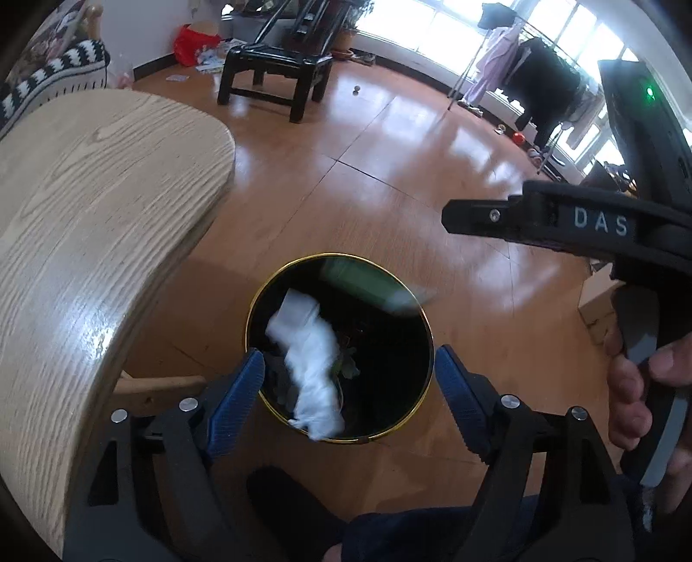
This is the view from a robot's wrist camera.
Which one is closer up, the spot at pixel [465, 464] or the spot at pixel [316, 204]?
The spot at pixel [465, 464].
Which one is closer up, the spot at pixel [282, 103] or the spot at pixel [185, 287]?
The spot at pixel [185, 287].
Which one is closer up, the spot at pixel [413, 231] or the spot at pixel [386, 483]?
The spot at pixel [386, 483].
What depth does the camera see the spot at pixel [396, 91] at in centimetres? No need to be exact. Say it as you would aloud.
One hundred seventy-one centimetres.
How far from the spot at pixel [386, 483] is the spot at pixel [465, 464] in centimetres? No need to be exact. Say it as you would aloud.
Twenty-four centimetres.
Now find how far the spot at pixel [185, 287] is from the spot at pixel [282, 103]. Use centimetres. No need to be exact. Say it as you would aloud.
Eighty-eight centimetres.
